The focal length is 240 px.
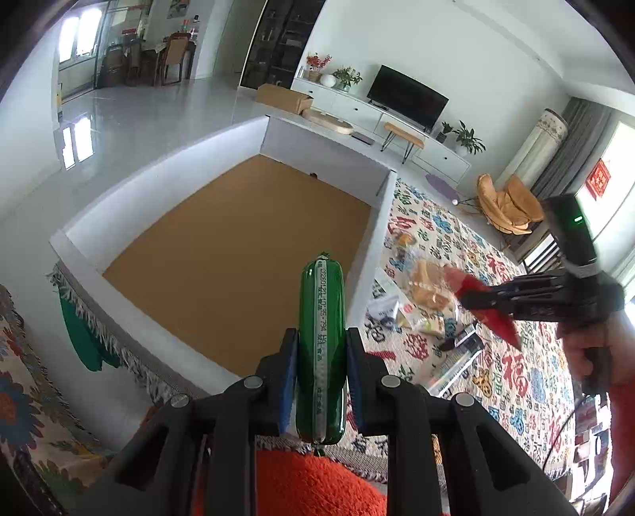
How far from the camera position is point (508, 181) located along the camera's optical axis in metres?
1.974

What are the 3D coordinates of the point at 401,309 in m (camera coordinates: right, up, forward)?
(0.116, -0.052, 0.338)

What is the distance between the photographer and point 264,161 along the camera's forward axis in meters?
0.499

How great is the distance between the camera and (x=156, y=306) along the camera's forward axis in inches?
9.41

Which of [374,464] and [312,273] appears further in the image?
[374,464]

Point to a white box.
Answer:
[159, 187]

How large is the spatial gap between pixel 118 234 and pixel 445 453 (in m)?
0.366

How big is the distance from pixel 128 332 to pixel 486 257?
0.796 m

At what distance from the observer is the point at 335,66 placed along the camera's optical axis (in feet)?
7.178

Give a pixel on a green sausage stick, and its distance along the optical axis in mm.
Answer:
[322,294], 118 mm

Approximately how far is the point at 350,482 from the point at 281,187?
18.92 inches

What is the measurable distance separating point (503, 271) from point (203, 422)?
32.45 inches

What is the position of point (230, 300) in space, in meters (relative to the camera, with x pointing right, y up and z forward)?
(-0.109, -0.034, 0.281)

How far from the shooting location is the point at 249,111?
2.123 meters

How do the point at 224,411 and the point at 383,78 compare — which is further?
the point at 383,78

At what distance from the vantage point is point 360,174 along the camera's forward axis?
0.479 metres

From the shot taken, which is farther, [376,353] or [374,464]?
[376,353]

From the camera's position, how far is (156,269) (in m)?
0.265

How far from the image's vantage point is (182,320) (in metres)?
0.243
